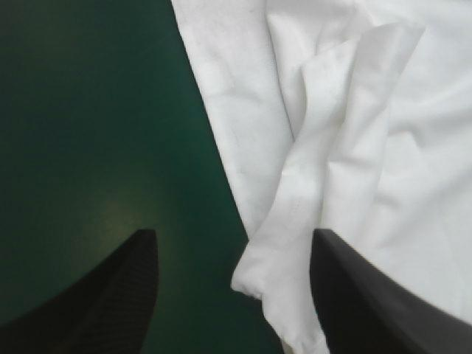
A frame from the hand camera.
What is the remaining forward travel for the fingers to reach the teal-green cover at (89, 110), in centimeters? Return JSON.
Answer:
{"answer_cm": 14.5}
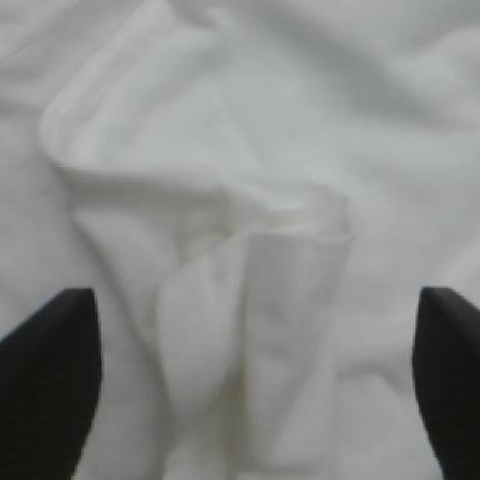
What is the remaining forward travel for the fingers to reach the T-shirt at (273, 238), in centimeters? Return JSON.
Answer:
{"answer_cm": 7.2}
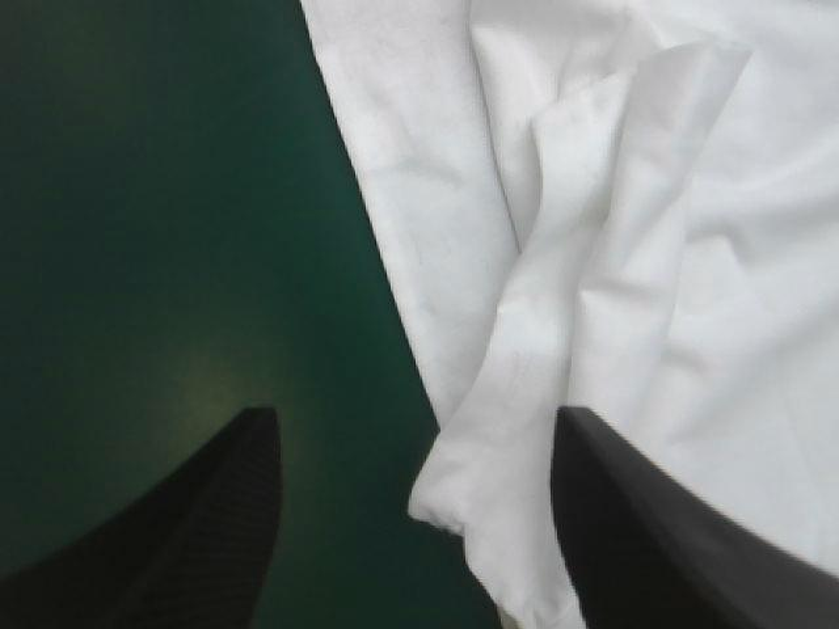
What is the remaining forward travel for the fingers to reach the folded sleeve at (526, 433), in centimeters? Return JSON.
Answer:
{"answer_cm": 10.4}
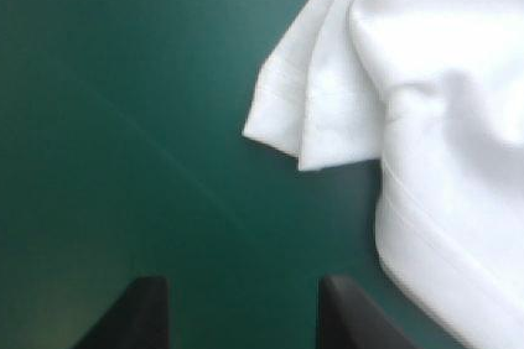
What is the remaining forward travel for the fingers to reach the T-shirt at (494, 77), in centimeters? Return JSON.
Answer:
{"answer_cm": 10.0}
